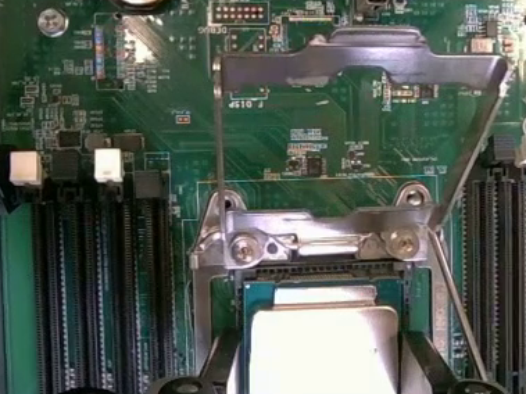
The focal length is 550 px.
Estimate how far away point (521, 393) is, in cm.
16.6
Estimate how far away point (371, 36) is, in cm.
10.5
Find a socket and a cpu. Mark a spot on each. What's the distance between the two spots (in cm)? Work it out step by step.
Socket: at (322, 279), depth ≈ 15.1 cm
Cpu: at (322, 380), depth ≈ 14.0 cm
Offset in the image plane ≈ 2.4 cm
Depth offset = 15.1 − 14.0 = 1.1 cm
Straight-line distance = √(offset in the image plane² + depth offset²) = √(2.4² + 1.1²) = 2.6 cm
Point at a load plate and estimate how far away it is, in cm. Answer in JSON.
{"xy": [365, 52], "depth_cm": 10.7}
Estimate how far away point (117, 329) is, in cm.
15.3
